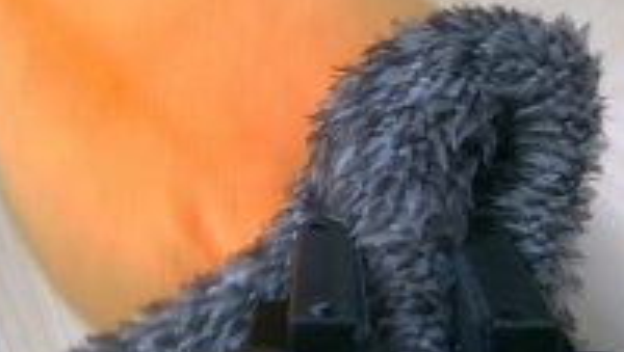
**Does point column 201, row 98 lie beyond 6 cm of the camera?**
yes

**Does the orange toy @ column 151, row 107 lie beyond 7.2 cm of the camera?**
yes

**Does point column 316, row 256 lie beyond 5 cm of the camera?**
yes

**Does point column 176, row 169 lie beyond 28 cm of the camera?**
no

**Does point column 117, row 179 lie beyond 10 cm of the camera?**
yes

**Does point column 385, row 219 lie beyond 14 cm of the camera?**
no

